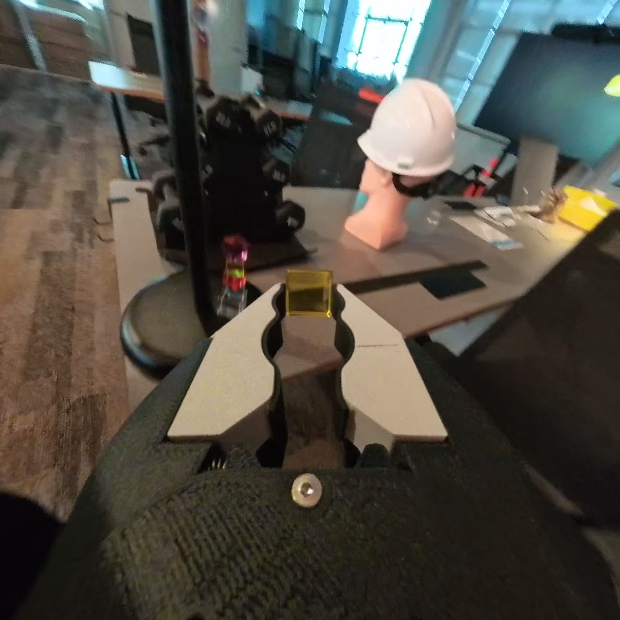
1. In this image, which is closer: point 365,360 or point 539,424?
point 365,360
2. How far is point 61,174 from me, looking through this camera, in inches?
81.0
3. Which one is closer up, point 306,359 or point 58,3?
point 306,359
4. Between point 56,31 and point 277,174, which is further from where the shot was taken?
point 56,31
5. Point 539,424 to point 277,174, how far, in inches?
32.1
